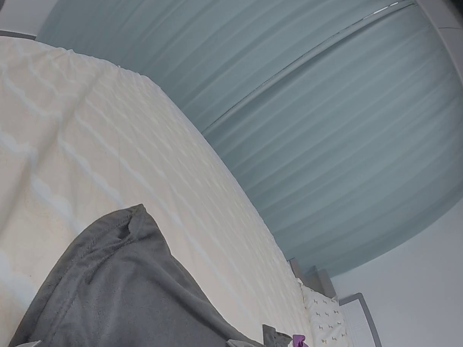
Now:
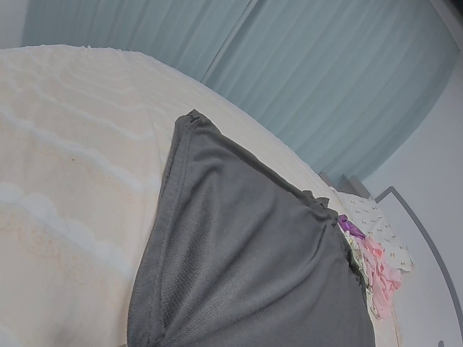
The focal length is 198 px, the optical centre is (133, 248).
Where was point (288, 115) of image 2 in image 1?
[282, 193]
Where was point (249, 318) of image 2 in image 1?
out of view
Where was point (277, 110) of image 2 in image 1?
[273, 185]
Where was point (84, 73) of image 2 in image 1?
out of view
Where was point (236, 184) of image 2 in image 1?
out of view
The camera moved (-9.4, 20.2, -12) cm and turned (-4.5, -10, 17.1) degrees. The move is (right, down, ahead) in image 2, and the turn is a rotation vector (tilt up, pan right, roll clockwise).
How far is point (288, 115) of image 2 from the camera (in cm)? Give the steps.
Match in image 1: (282, 193)
Lens distortion: too large to triangulate
Depth ≈ 106.4 cm
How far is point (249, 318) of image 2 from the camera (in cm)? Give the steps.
Match in image 1: out of view, so can't triangulate
Depth ≈ 14.6 cm
